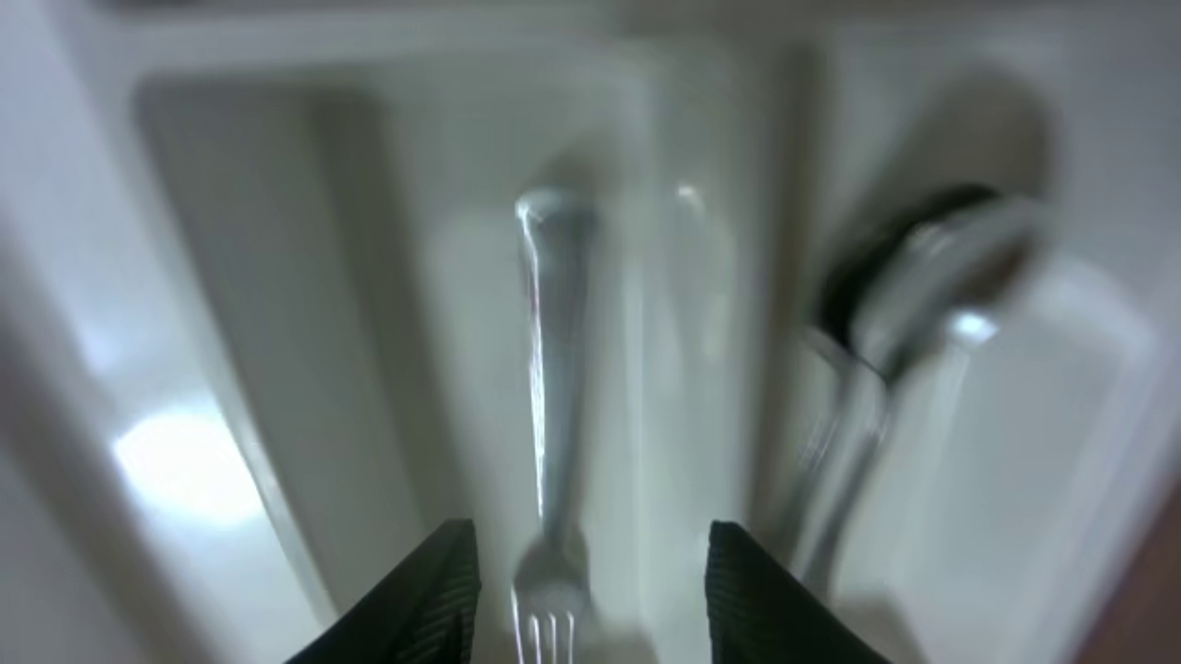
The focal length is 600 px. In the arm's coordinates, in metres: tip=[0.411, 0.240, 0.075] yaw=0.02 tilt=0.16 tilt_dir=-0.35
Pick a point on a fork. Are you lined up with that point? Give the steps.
Fork: at (550, 369)
Spot straight below the gripper: (544, 324)
Offset right in the image ≈ 0.001 m
Offset up in the image ≈ -0.015 m
Image right, in the arm's axes = (cos(yaw), sin(yaw)) = (cos(0.02), sin(0.02)) = (1.000, 0.020)
Image up, in the arm's axes = (-sin(yaw), cos(yaw)) = (-0.020, 1.000)
Move = offset right × image right + offset up × image up = 0.001 × (1.000, 0.020) + (-0.015) × (-0.020, 1.000) = (0.001, -0.015) m
New position = tip + move = (0.411, 0.240) + (0.001, -0.015) = (0.412, 0.225) m
Distance to move = √(0.001² + (-0.015)²) = 0.015 m
Lined up (within 0.02 m)? 0.015 < 0.02, so yes
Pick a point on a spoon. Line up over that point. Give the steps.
Spoon: at (932, 277)
Spot straight below the gripper: (544, 324)
Offset right in the image ≈ 0.106 m
Offset up in the image ≈ 0.011 m
Image right, in the arm's axes = (cos(yaw), sin(yaw)) = (cos(0.02), sin(0.02)) = (1.000, 0.020)
Image up, in the arm's axes = (-sin(yaw), cos(yaw)) = (-0.020, 1.000)
Move = offset right × image right + offset up × image up = 0.106 × (1.000, 0.020) + 0.011 × (-0.020, 1.000) = (0.106, 0.013) m
New position = tip + move = (0.411, 0.240) + (0.106, 0.013) = (0.517, 0.253) m
Distance to move = √(0.106² + 0.013²) = 0.107 m
Lined up before the move (within 0.02 m)? 0.107 ≥ 0.02, so no
